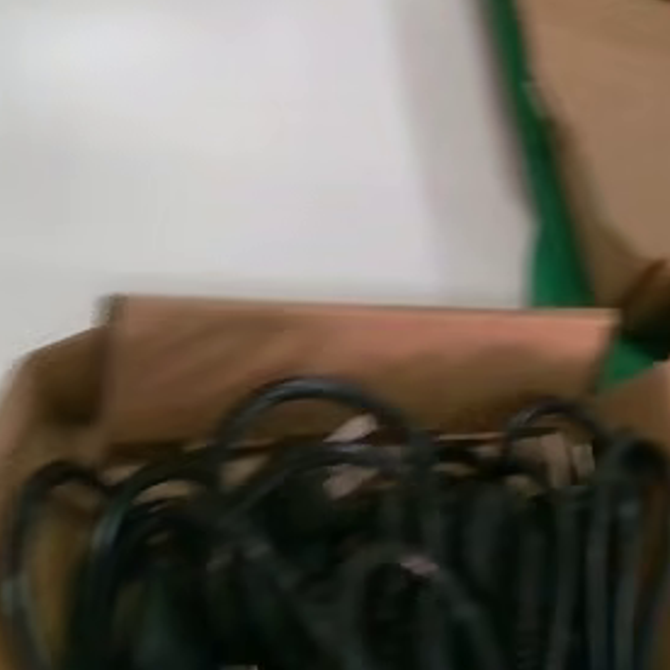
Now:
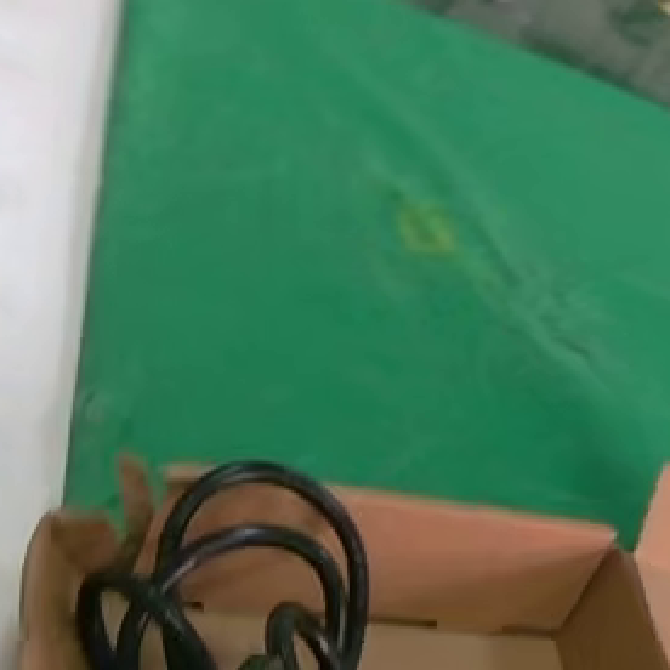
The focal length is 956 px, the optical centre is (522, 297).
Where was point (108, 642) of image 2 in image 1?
on the gripper
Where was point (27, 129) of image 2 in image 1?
out of view
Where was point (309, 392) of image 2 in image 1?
out of view
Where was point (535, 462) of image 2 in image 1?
out of view
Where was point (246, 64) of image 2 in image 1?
out of view
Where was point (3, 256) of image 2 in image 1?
out of view
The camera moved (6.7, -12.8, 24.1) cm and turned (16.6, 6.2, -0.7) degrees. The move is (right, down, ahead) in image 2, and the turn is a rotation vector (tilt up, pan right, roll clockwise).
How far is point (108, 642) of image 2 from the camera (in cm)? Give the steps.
Match in image 1: it moves with the camera, so can't triangulate
Depth ≈ 27.9 cm
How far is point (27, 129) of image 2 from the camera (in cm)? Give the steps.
Match in image 1: out of view, so can't triangulate
Depth ≈ 44.2 cm
